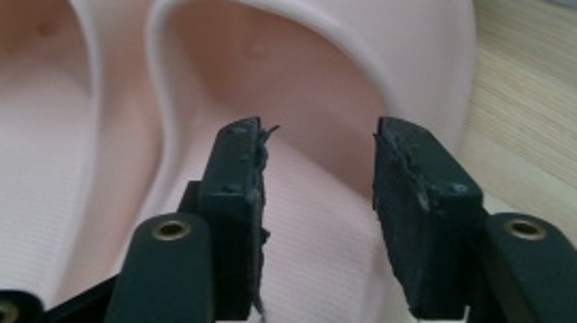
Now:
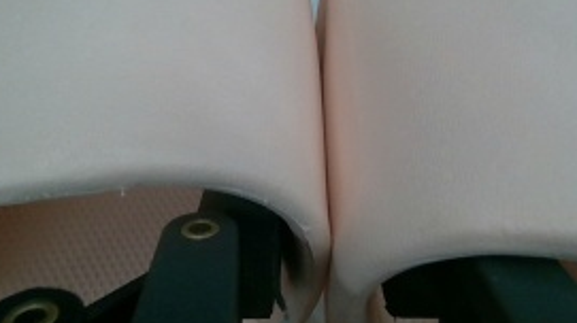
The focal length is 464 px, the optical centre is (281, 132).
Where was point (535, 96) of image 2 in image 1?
out of view
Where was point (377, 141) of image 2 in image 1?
out of view
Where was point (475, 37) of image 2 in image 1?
out of view
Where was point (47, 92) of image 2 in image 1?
out of view
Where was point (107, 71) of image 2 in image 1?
out of view
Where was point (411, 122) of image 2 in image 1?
out of view
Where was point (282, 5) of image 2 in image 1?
out of view
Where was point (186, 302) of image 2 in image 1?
on the gripper
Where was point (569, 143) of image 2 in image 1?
out of view
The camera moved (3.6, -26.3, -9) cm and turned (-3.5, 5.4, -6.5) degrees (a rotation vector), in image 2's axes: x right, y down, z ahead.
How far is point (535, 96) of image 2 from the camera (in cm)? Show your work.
In image 1: out of view, so can't triangulate
Depth by eye ≈ 8.2 cm
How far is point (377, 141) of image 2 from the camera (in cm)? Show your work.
In image 1: out of view, so can't triangulate
Depth by eye ≈ 8.9 cm
